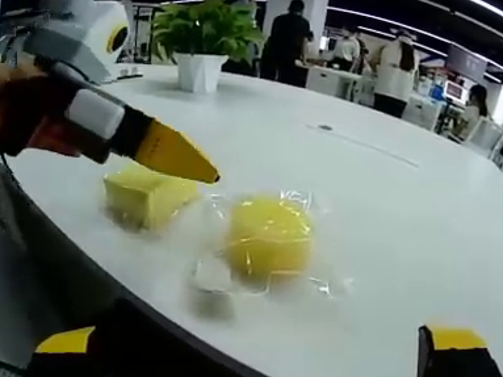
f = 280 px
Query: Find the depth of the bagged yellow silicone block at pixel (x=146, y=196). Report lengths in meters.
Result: Approximately 0.250 meters.
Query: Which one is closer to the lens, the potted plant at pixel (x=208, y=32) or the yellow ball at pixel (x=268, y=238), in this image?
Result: The yellow ball is closest.
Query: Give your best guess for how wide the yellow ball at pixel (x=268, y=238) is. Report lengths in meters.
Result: I'd say 0.071 meters.
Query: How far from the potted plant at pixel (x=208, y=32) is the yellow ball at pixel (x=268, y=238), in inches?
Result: 28.1 inches or so.
